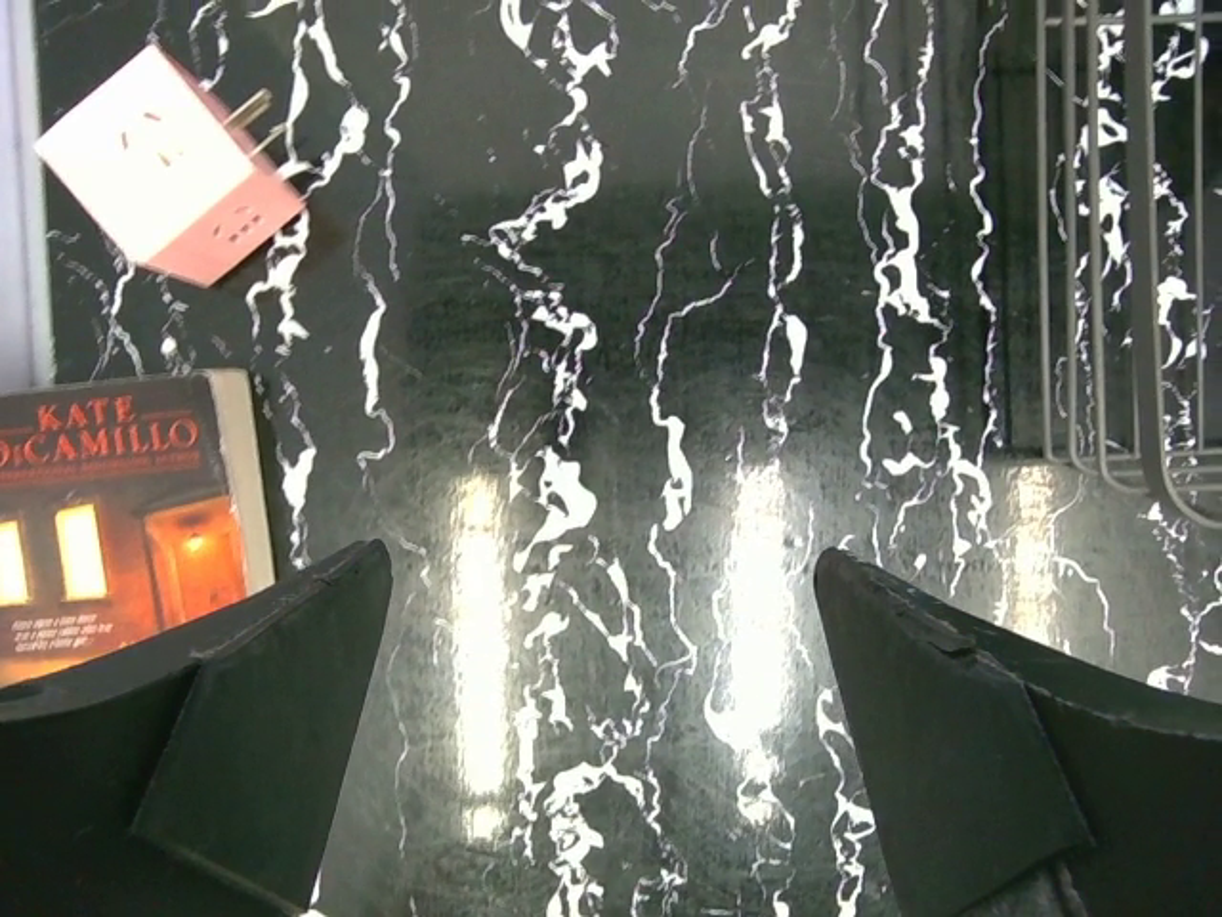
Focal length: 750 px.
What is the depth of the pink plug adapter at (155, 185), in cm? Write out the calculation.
Physical size ≈ 6.4 cm
Edges: (103, 232), (229, 121)
Size in the image = √((229 − 103)² + (232 − 121)²) = 168 px
Distance = focal length × physical size / size in the image = 750 × 6.4 / 168 = 28.6 cm
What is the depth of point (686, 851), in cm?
36.7
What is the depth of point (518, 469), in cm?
35.1
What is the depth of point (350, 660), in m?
0.126
